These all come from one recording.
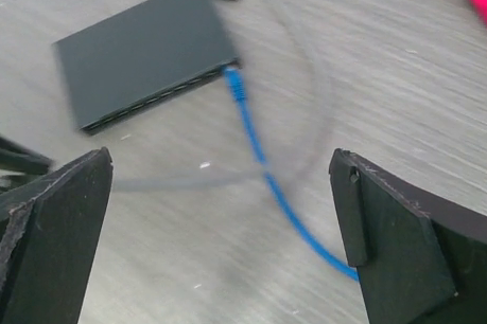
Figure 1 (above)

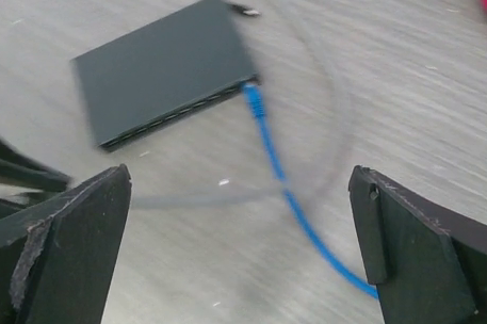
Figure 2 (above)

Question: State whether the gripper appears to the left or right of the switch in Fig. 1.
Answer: Right

